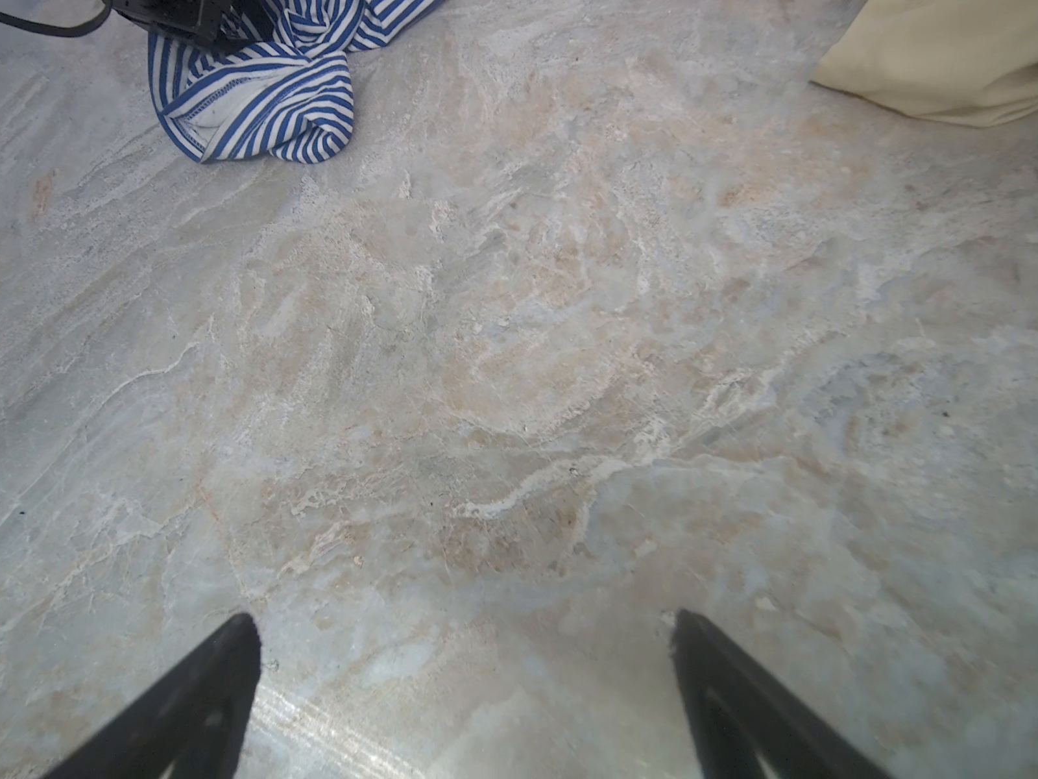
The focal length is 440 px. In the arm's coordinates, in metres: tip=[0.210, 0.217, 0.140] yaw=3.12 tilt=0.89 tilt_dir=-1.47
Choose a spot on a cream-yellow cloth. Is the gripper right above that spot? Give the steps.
Cream-yellow cloth: at (974, 63)
Going straight down, the gripper lands at: (508, 611)
Offset right in the picture ≈ 0.263 m
Offset up in the picture ≈ 0.251 m
Picture right, in the arm's axes = (cos(yaw), sin(yaw)) = (cos(3.12), sin(3.12)) = (-1.000, 0.022)
Picture up, in the arm's axes = (-sin(yaw), cos(yaw)) = (-0.022, -1.000)
Move = offset right × picture right + offset up × picture up = 0.263 × (-1.000, 0.022) + 0.251 × (-0.022, -1.000) = (-0.269, -0.245) m
New position = tip + move = (0.210, 0.217) + (-0.269, -0.245) = (-0.059, -0.028) m
Distance to move = √((-0.269)² + (-0.245)²) = 0.364 m
Lined up (within 0.02 m)? 0.364 ≥ 0.02, so no
